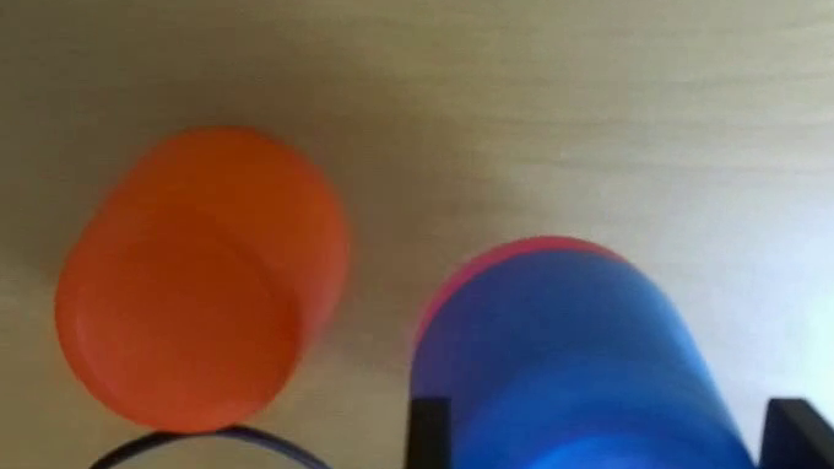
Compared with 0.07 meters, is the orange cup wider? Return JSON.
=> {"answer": false}
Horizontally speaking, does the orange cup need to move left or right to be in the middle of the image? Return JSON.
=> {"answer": "right"}
